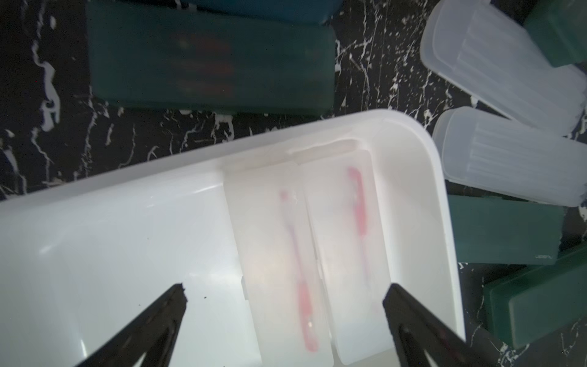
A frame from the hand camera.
To aim the TCP right at the green case at column 522, row 309, is that up or down in the image?
=> Down.
How far is it, along the gripper's heading, from the fingertips to the white storage box at column 102, row 239? (Unit: millimeters)
=> 71 mm.
Which way, and how far, should the hand shift sideways to be centered on the white storage box at column 102, row 239? (Unit: millimeters)
=> Left 155 mm.
L/R offset to the green case at column 522, row 309 from the tips? (Unit: millimeters)
=> Right 275 mm.
Given the gripper's current pointing direction, how far ahead of the fingertips is the green case at column 522, row 309? (Unit: millimeters)
=> 86 mm.
